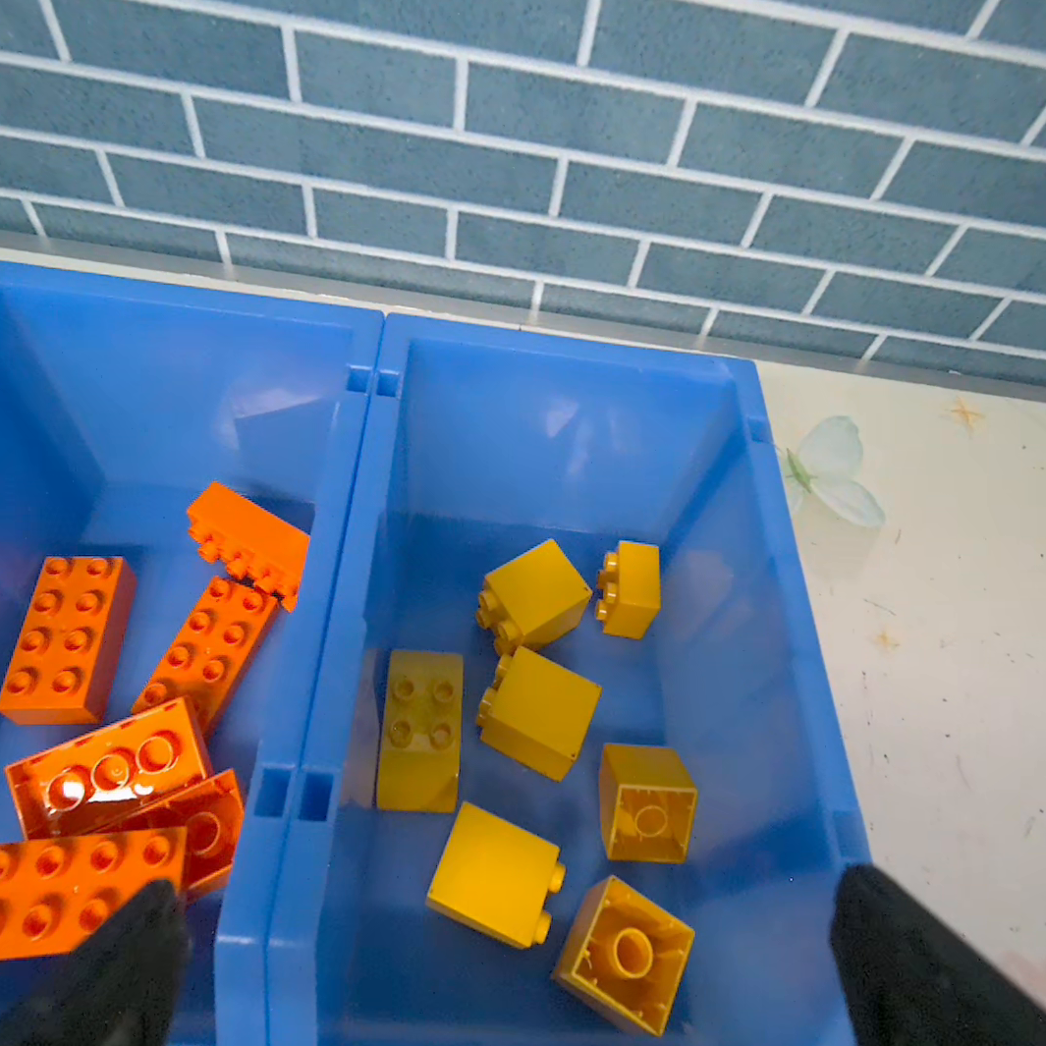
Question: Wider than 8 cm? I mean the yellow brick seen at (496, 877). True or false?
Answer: false

